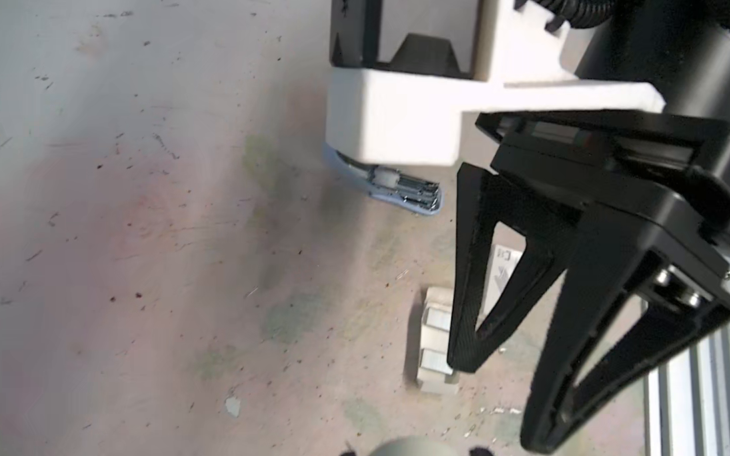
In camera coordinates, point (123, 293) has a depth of 33.0 cm.
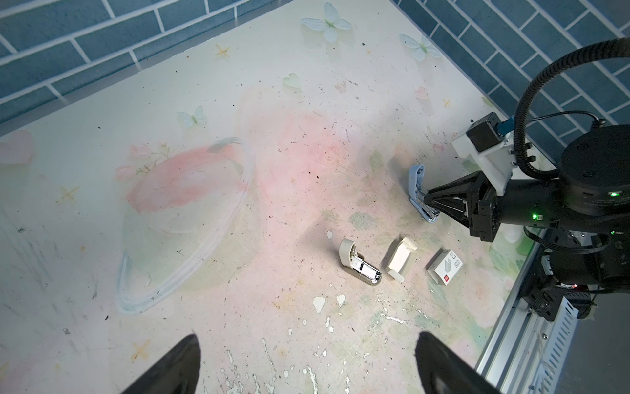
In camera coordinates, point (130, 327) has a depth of 27.5 cm.
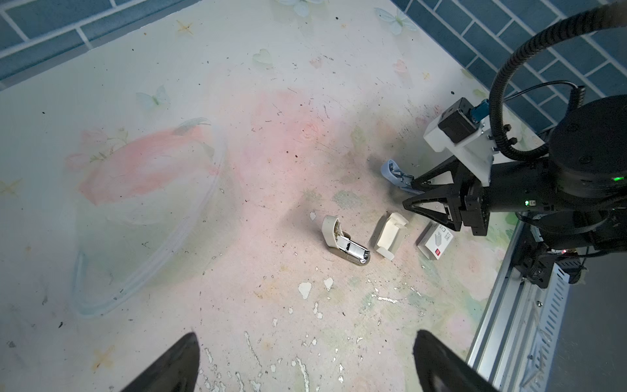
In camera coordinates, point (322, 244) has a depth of 32.6 cm.
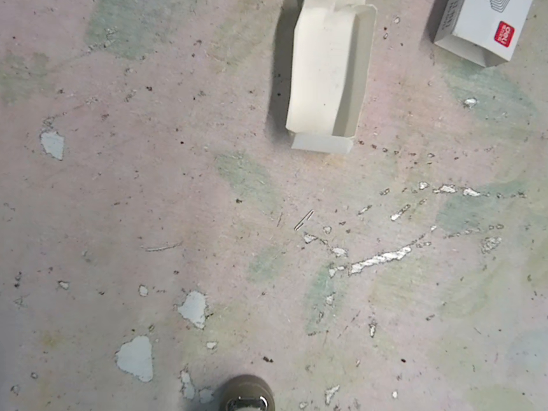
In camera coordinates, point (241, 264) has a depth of 20.6 cm.
